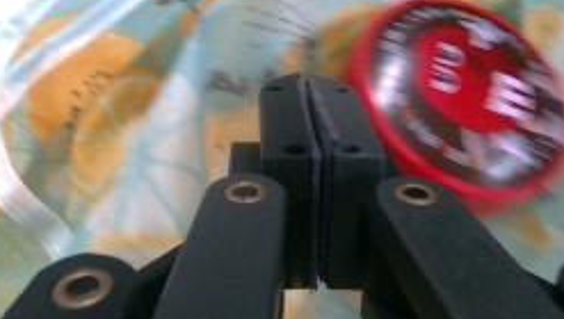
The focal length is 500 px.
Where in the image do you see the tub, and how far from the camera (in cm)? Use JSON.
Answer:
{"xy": [466, 96], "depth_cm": 13.1}

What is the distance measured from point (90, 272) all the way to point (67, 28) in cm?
11.4

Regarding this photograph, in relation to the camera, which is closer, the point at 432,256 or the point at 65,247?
the point at 432,256

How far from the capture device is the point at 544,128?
0.441ft

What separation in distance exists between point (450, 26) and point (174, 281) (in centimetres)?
11.6

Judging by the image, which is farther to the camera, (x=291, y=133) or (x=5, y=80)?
(x=5, y=80)

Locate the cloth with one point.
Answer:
[69, 85]

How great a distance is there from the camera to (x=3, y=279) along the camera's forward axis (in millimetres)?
137

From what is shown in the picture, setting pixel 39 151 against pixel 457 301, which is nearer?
pixel 457 301

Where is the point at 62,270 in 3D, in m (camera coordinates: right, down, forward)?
(-0.028, 0.014, 0.064)

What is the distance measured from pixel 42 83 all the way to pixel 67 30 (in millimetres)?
19

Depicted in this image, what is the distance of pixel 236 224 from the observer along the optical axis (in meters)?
0.070

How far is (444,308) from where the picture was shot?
0.056 metres

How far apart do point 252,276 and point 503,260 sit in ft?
0.103

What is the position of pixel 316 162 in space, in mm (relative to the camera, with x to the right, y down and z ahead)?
(6, 0, 85)

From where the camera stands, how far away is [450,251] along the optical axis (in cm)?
6.4

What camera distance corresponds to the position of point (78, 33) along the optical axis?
15.4cm

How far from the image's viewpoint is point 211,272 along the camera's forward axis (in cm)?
6.1

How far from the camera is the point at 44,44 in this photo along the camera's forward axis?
15.0cm
